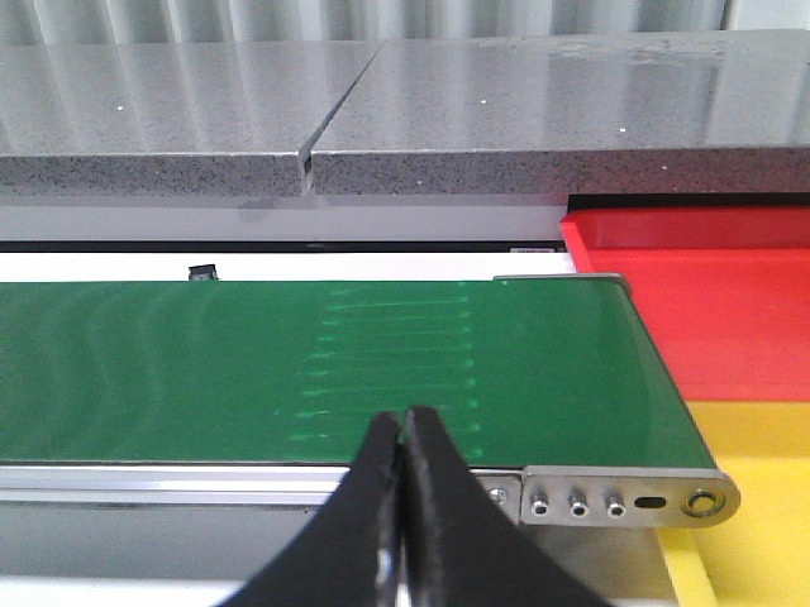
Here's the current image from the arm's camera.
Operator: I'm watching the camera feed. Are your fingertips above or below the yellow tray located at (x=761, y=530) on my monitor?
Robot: In the camera image, the fingertips are above the yellow tray located at (x=761, y=530).
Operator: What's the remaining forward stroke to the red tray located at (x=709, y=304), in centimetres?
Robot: About 33.7cm, forward only.
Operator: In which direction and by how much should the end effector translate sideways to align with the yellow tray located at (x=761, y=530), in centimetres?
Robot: My estimate is 16.3cm right.
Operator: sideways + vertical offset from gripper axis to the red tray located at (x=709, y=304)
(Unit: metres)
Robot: It's 0.224m right and 0.103m down in the gripper's frame.
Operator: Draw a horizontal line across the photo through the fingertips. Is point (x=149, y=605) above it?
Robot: No.
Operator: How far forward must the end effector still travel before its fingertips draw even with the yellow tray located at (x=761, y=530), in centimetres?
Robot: 13.7cm along the approach axis.
